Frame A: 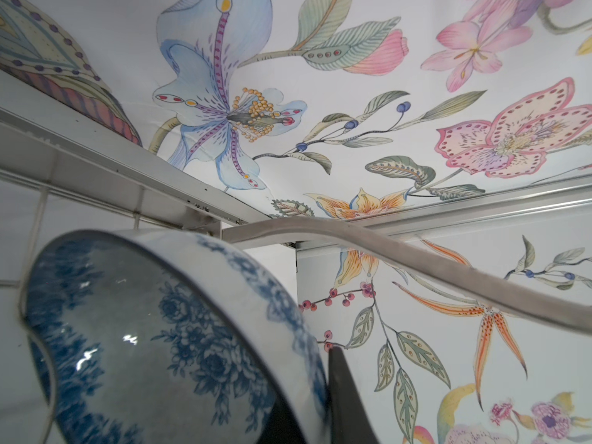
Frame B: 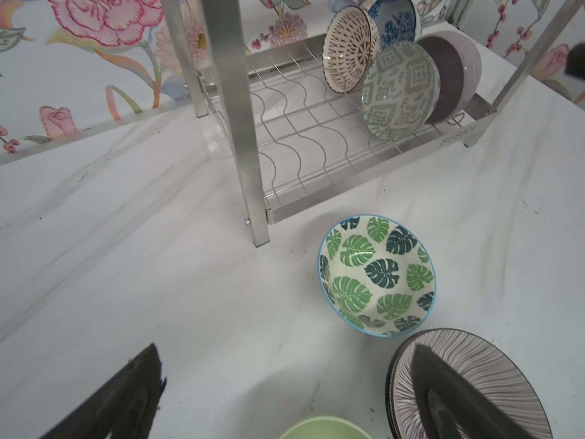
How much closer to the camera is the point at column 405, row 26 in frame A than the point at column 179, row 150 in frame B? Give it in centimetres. 26.5 centimeters
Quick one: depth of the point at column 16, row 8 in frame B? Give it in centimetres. 32.4 centimeters
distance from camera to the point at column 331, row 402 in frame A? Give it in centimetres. 7.1 centimeters
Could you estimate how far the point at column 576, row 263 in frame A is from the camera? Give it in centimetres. 32.9 centimeters
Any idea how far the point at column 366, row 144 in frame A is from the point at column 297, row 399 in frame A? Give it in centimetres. 24.5 centimeters
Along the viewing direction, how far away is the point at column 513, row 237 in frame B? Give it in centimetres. 35.7 centimeters
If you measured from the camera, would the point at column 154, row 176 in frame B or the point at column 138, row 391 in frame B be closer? the point at column 138, row 391 in frame B
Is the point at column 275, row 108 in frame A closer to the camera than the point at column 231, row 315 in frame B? yes
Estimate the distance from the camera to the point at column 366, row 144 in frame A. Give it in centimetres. 26.6 centimeters
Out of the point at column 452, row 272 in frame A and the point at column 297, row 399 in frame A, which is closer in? the point at column 297, row 399 in frame A
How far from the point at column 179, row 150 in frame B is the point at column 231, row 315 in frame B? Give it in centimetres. 27.0 centimeters
